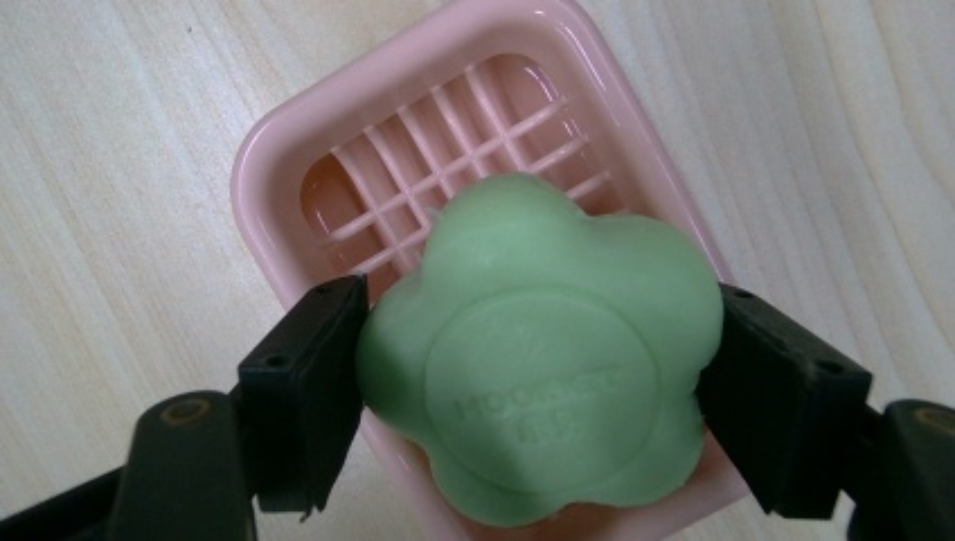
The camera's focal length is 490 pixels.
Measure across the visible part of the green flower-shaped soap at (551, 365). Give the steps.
True span ≈ 5.3 cm
Edges: (380, 304), (702, 419)
Span in the image = √((702 - 380)² + (419 - 304)²) = 342 px
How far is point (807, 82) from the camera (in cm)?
12.6
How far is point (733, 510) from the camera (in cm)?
14.1
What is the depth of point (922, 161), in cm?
12.8
